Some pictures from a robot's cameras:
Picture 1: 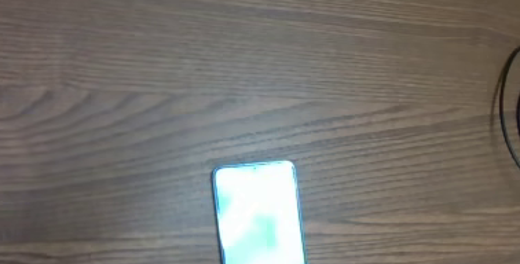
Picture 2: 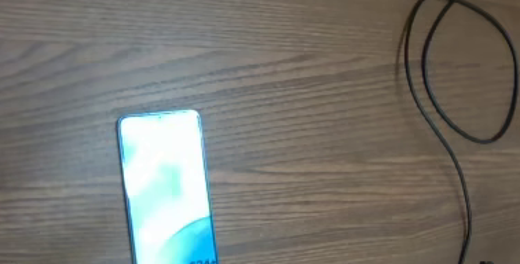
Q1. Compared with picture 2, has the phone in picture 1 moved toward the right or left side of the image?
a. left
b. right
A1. b

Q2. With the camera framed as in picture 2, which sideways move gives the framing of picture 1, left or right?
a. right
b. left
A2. b

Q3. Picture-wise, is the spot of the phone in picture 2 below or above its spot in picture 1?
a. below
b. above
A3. b

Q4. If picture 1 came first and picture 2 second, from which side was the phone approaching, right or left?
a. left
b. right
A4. b

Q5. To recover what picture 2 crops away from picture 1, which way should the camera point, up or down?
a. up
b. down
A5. a

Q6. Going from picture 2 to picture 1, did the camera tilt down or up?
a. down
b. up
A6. b

